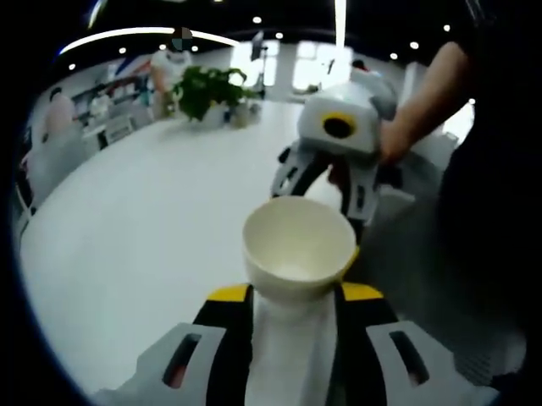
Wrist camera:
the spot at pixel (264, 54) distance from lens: 1497 mm
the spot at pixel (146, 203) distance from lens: 286 mm
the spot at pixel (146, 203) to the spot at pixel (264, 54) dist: 2133 mm
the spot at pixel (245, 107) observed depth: 677 mm
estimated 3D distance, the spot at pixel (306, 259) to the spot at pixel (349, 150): 102 mm
